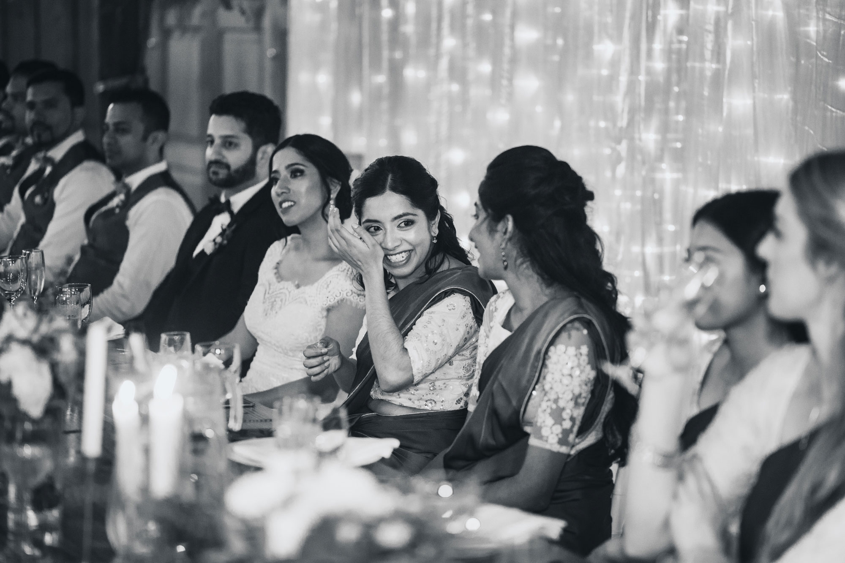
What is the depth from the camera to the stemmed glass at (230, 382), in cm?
216.2
